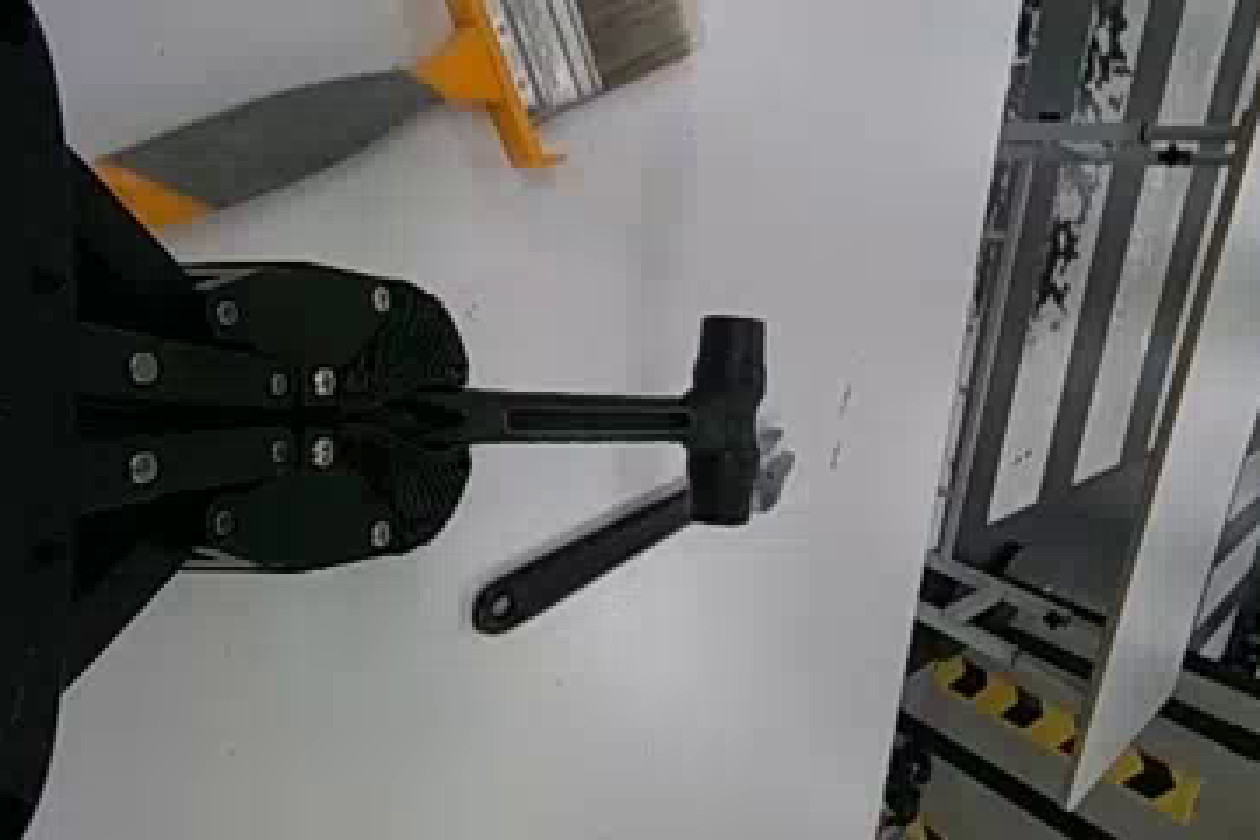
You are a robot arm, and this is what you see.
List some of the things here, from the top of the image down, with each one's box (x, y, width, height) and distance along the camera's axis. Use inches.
orange and gray paintbrush: [94, 0, 599, 228], 10.3 in
white table: [35, 0, 983, 840], 15.8 in

